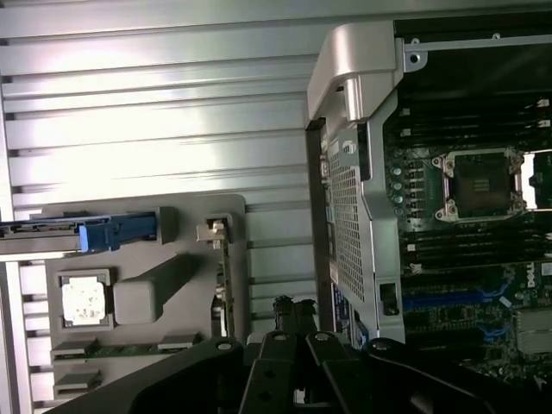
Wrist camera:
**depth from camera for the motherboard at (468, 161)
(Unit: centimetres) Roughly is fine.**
35cm

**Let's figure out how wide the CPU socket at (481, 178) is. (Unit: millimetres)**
82mm

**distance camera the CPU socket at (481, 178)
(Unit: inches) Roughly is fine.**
14in

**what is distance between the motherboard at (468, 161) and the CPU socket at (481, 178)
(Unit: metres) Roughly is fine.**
0.02m

